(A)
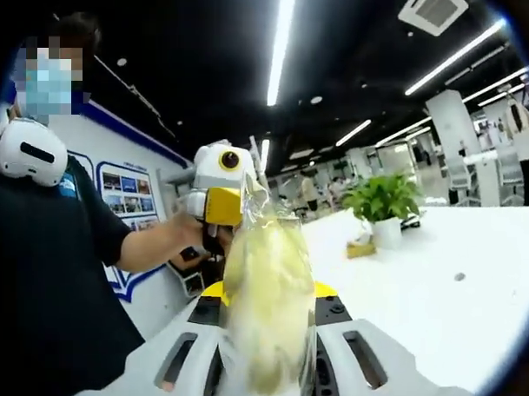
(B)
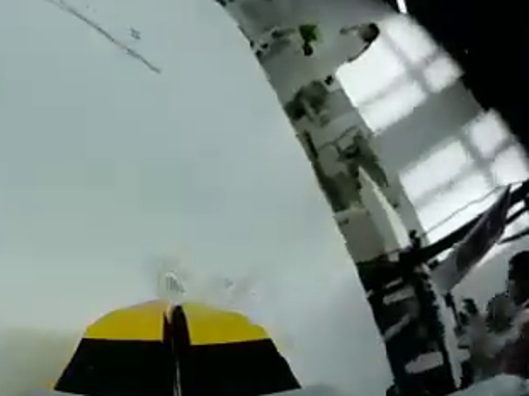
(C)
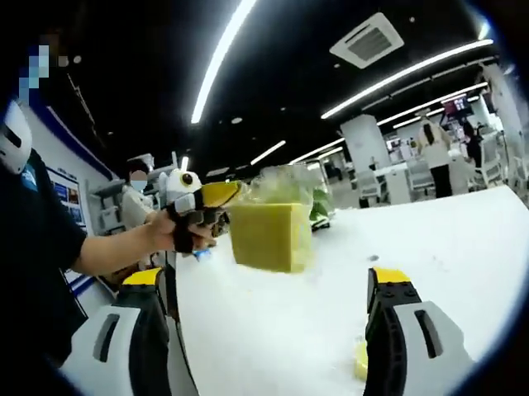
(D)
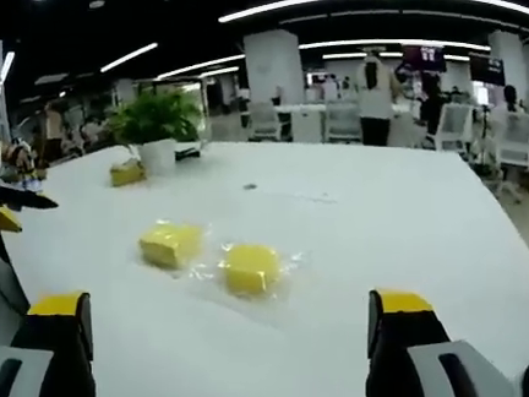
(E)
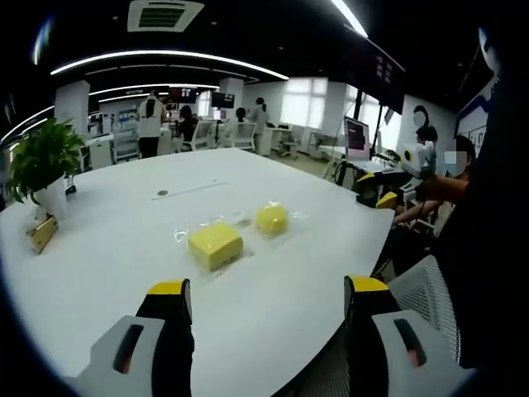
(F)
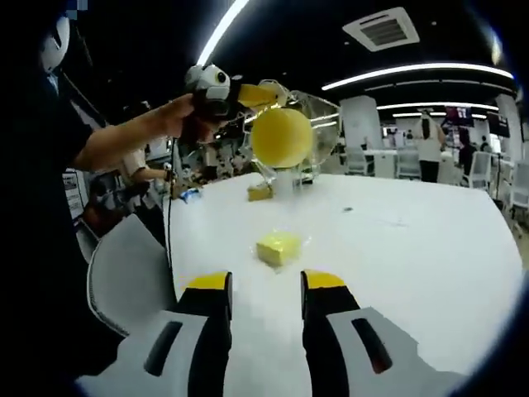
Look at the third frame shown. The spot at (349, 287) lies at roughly 0.4 meters from the camera.
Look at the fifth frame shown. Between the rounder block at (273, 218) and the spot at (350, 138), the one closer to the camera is the rounder block at (273, 218).
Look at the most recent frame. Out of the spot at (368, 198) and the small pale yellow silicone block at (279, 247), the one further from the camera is the spot at (368, 198).
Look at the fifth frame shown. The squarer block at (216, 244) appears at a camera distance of 0.3 meters.
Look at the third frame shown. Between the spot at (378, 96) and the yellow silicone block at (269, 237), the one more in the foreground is the yellow silicone block at (269, 237).
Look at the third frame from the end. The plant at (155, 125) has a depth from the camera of 0.8 meters.
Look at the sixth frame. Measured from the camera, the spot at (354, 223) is 0.5 meters away.
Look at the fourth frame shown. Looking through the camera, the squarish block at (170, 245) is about 0.4 meters away.
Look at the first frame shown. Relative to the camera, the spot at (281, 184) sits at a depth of 5.0 meters.
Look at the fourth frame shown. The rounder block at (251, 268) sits 0.3 meters from the camera.
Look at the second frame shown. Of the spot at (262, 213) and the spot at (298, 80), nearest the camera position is the spot at (262, 213).
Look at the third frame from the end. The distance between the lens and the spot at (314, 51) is 5.4 meters.
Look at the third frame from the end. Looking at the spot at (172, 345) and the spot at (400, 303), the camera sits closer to the spot at (400, 303).
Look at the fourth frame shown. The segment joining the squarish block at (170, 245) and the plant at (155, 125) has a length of 0.6 meters.
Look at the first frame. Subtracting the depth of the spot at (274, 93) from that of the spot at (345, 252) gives -1.6 meters.
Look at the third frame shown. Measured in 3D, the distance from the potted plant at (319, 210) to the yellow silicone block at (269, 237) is 0.7 meters.
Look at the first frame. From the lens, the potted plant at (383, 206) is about 0.6 meters away.
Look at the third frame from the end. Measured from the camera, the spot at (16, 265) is 0.4 meters away.
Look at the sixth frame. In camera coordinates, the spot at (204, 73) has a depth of 0.2 meters.
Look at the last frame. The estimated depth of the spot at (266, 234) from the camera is 0.5 meters.
